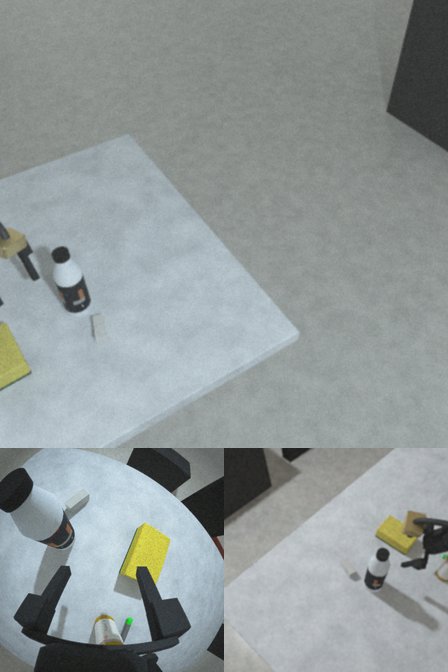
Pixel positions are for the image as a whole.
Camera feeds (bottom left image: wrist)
Q: Sideways move to line up with the block seen at (77,500), please. Measure in millimetres. No need to be exact. Return JSON. Use signs: + is right.
A: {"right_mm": -57}
Q: Tell me the sideways distance I'd have to cover to line up with the sponge seen at (146,552). Measure in millimetres. No need to be exact. Return JSON. Count right as positive.
A: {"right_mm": 70}
Q: depth from camera for the sponge seen at (146,552)
Measure in millimetres. No need to be exact. Return JSON.
A: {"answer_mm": 175}
